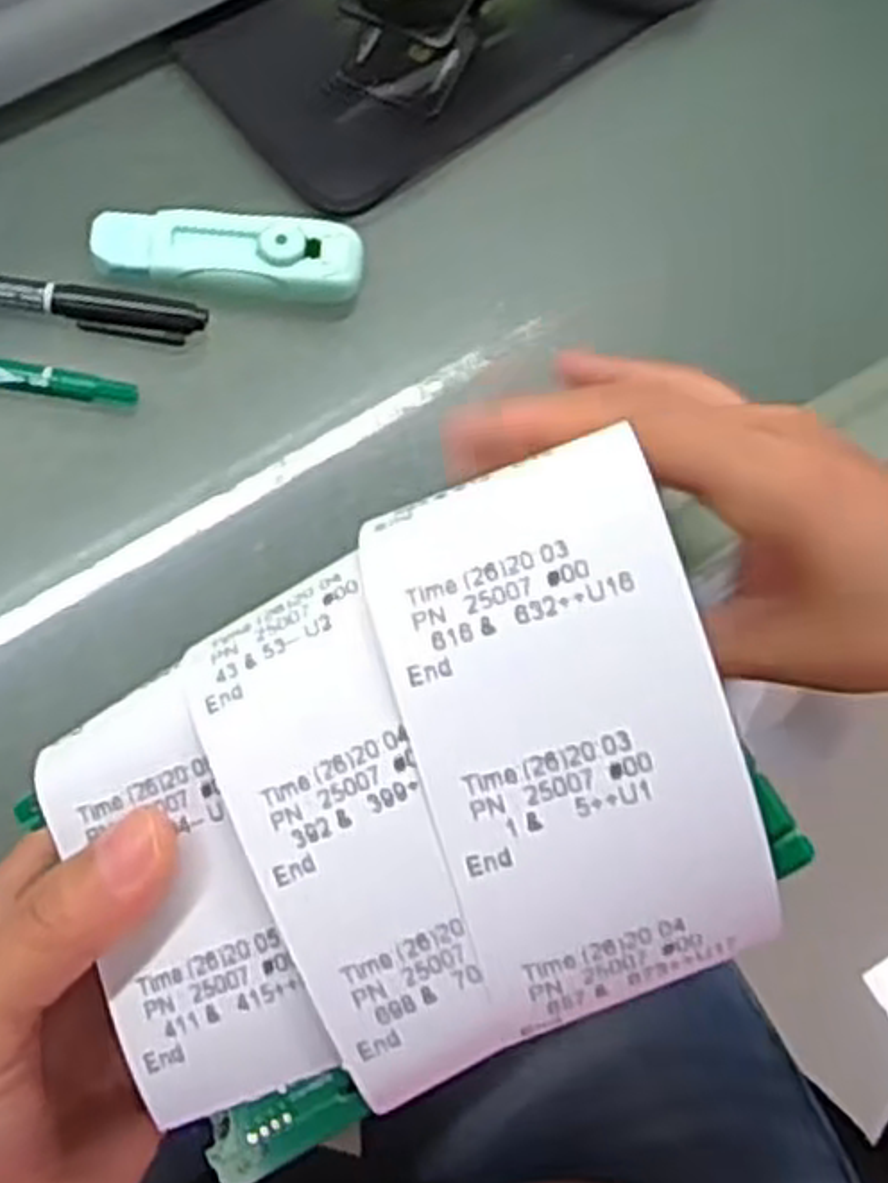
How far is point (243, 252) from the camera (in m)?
0.388
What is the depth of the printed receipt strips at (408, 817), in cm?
23.7
